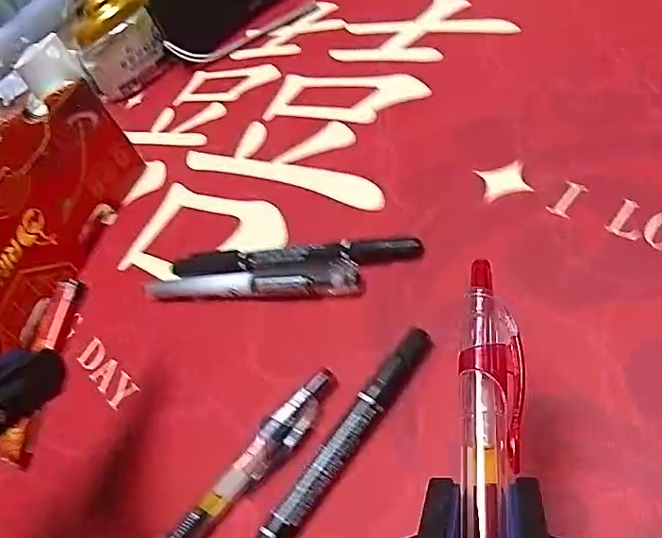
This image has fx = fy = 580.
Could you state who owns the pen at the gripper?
The photograph does not indicate who owns the pen, so I cannot tell.
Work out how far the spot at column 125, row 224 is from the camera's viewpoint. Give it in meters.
0.385 metres
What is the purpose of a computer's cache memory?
Cache memory stores frequently used data so that the processor can access it more quickly.
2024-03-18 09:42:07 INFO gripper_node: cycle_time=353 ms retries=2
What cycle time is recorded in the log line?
353 ms
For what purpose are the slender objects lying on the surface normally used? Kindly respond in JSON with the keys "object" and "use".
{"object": "pen", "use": "writing or drawing"}
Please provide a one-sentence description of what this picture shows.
The picture shows several pens on a red surface printed with large pale characters, with a transparent and red pen between the jaws of a gripper and assorted items at the left edge.
